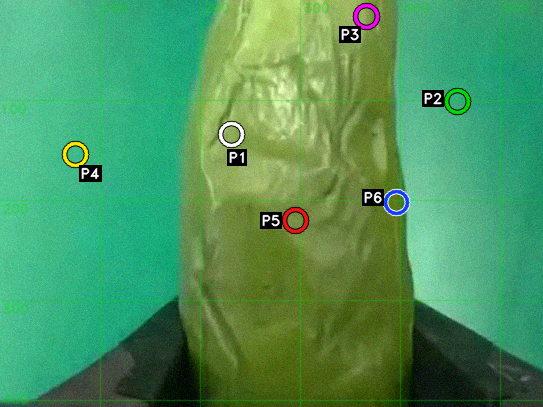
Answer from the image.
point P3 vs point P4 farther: point P4
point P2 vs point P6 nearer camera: point P6
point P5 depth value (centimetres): 7.3
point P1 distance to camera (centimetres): 7.8
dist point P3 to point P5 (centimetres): 3.7
